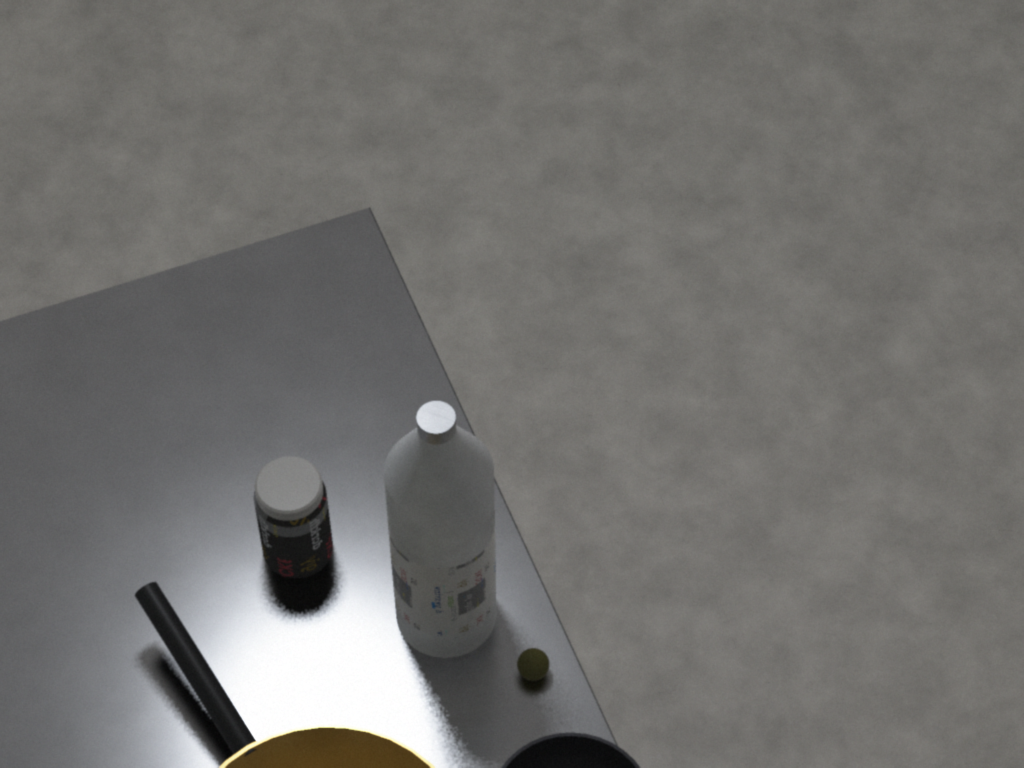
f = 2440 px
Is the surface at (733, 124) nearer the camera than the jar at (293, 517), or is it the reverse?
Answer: the jar at (293, 517)
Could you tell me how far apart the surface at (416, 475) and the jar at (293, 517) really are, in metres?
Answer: 0.20 meters
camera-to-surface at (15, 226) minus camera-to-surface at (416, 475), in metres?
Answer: 1.33 meters
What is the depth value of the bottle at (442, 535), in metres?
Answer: 1.94 meters
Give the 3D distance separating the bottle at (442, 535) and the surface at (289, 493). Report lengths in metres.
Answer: 0.19 meters
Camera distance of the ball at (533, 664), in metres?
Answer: 2.08 meters
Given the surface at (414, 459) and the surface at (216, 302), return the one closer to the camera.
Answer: the surface at (414, 459)
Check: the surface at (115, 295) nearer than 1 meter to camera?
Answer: nope
